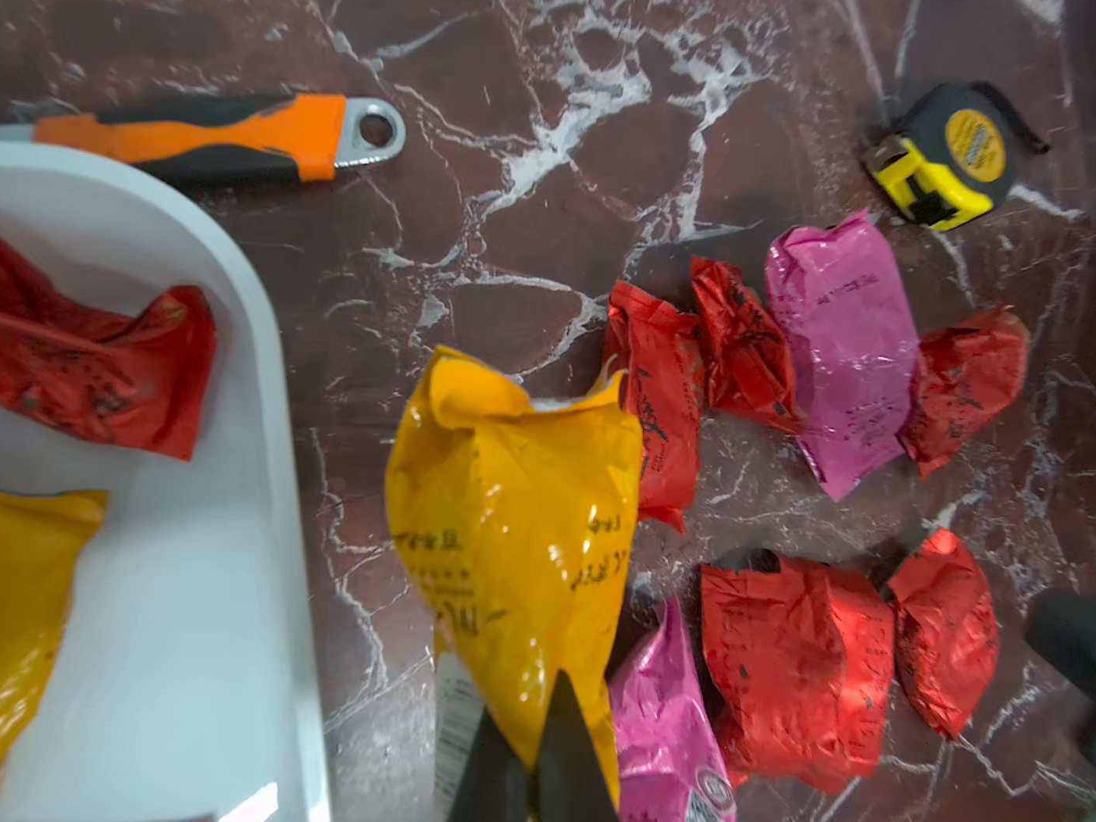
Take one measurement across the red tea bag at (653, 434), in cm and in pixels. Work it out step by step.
True size: about 8.8 cm
Endpoints: (653, 297), (653, 518)
Size in the image = 518 - 297 = 221 px
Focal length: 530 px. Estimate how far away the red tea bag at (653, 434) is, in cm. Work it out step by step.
Depth = focal length * true size / size in the image = 530 * 8.8 / 221 = 21.1 cm
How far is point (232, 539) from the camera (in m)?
0.179
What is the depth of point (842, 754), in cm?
20.5
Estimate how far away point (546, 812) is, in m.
0.065
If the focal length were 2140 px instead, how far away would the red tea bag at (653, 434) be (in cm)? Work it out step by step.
Depth = focal length * true size / size in the image = 2140 * 8.8 / 221 = 85.2 cm
